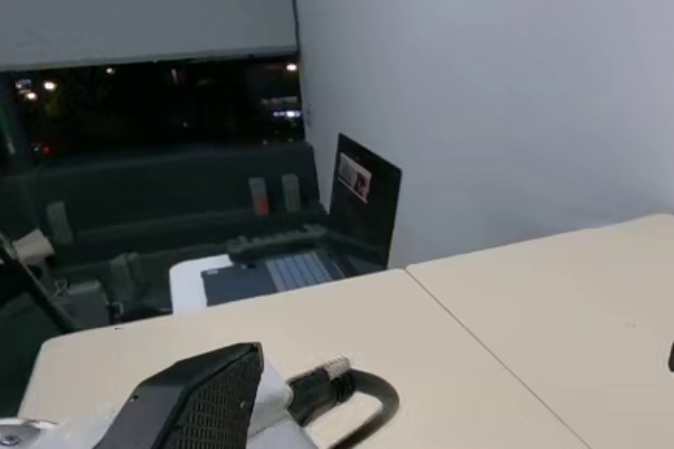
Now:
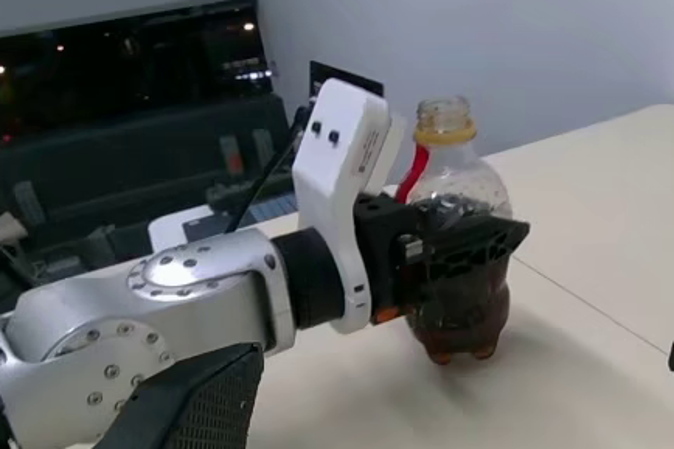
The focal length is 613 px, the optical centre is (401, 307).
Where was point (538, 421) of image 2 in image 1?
out of view
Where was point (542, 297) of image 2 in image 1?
[518, 405]
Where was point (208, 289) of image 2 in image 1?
hidden
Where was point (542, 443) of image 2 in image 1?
out of view
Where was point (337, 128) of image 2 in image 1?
moved
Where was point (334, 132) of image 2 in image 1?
moved
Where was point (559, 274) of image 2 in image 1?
[538, 385]
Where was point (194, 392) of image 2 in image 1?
on the gripper
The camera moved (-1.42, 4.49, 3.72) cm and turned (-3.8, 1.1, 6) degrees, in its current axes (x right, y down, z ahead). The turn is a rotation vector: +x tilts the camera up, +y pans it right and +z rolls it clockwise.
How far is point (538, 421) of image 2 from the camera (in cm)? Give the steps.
Match in image 1: out of view, so can't triangulate
Depth ~ 33.4 cm
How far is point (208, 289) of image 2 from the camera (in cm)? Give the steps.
Match in image 1: hidden, so can't triangulate
Depth ~ 25.5 cm
